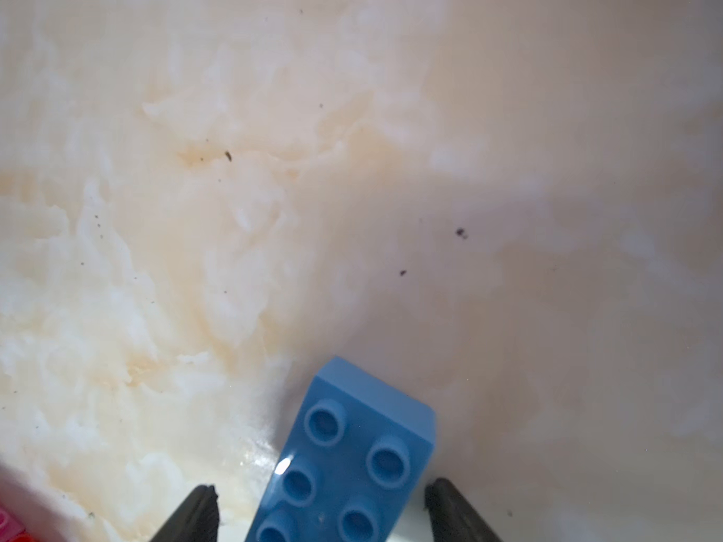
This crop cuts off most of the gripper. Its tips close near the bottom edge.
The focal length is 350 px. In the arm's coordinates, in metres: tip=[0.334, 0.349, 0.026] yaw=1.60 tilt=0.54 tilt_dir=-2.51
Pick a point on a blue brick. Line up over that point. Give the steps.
Blue brick: at (333, 502)
Where the gripper would land: (326, 507)
Error right in the image ≈ 0.004 m
Error up in the image ≈ 0.007 m
Image right, in the arm's axes = (cos(yaw), sin(yaw)) = (cos(1.60), sin(1.60)) = (-0.029, 1.000)
Image up, in the arm's axes = (-sin(yaw), cos(yaw)) = (-1.000, -0.029)
Move = error right × image right + error up × image up = 0.004 × (-0.029, 1.000) + 0.007 × (-1.000, -0.029) = (-0.007, 0.004) m
Goal = tip + move = (0.334, 0.349) + (-0.007, 0.004) = (0.327, 0.353) m
Length of the move = √((-0.007)² + 0.004²) = 0.008 m
Lined up before moving (within 0.02 m)? 0.008 < 0.02, so yes
